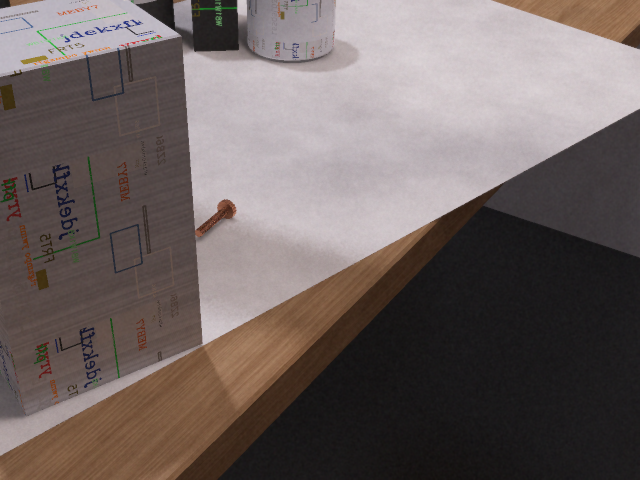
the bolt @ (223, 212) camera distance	0.545 m.
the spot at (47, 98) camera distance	0.344 m.
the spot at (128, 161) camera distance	0.379 m.
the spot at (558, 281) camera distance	1.981 m.
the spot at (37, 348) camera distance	0.397 m.
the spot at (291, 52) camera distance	0.742 m.
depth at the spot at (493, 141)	0.644 m.
